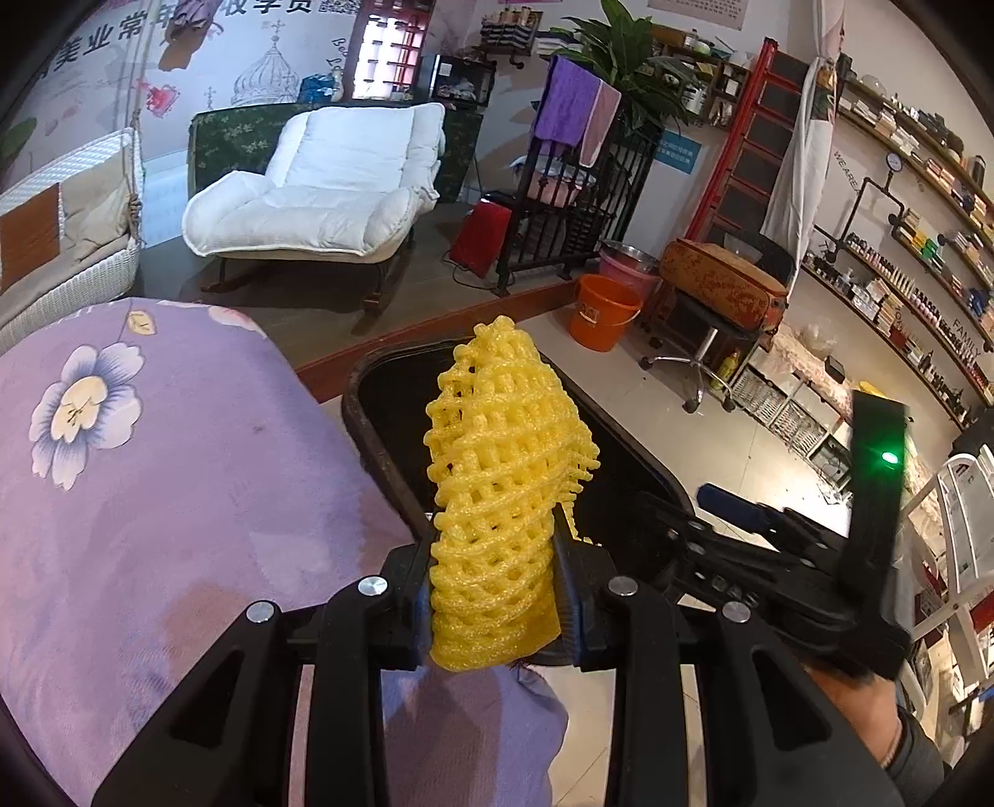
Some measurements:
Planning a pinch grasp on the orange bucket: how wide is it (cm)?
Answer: The orange bucket: about 23.8 centimeters.
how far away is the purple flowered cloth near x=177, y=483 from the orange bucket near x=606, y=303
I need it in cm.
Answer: Somewhere around 154.6 centimeters.
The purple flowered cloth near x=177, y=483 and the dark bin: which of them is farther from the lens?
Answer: The dark bin is the more distant one.
